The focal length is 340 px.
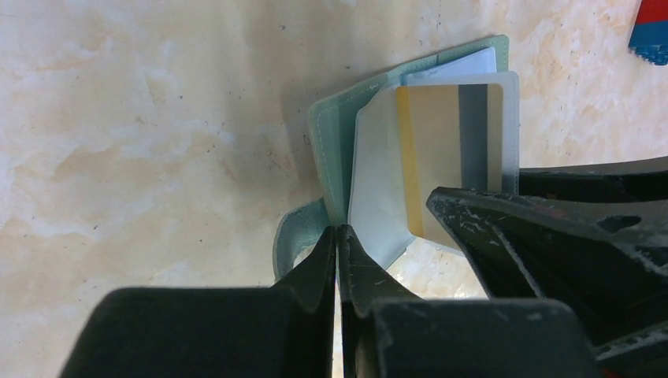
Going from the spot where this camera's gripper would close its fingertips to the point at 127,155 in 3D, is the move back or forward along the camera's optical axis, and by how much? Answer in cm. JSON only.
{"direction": "back", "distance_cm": 2.2}

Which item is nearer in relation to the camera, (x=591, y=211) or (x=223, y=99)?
(x=591, y=211)

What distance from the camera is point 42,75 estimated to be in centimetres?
10.9

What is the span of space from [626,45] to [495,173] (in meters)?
0.264

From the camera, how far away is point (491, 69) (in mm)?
209

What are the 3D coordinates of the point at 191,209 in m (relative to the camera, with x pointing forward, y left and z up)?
(0.144, 0.063, -0.008)

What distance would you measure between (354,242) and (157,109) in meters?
0.089

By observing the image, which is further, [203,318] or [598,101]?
[598,101]

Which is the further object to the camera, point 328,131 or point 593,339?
point 328,131

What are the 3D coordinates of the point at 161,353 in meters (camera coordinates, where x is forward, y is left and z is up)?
(0.031, 0.016, -0.015)

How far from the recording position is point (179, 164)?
137mm

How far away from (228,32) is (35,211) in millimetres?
95

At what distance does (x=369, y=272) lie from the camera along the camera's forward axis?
0.092 m

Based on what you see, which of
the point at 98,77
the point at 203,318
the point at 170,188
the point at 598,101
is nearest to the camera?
the point at 203,318

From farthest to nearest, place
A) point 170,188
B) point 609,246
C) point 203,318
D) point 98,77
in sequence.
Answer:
point 170,188
point 98,77
point 609,246
point 203,318

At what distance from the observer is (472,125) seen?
0.484 ft

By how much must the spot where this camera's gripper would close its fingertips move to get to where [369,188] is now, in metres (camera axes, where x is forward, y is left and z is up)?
(0.023, -0.015, 0.020)

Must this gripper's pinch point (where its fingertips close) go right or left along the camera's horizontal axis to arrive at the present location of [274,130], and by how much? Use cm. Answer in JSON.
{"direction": "left", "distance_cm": 2.9}

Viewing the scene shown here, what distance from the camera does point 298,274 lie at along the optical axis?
0.300 ft

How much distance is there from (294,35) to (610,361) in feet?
0.528

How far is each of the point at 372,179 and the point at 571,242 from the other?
0.091m

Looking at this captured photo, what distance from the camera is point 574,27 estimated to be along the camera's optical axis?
0.250 m

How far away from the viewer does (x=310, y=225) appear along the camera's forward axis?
161mm

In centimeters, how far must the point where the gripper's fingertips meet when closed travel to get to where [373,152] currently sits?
4.7

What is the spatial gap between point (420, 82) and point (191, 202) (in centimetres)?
12.0

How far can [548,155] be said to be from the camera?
0.275 metres

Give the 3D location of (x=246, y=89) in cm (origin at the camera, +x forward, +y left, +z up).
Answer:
(14.3, 3.9, 4.2)
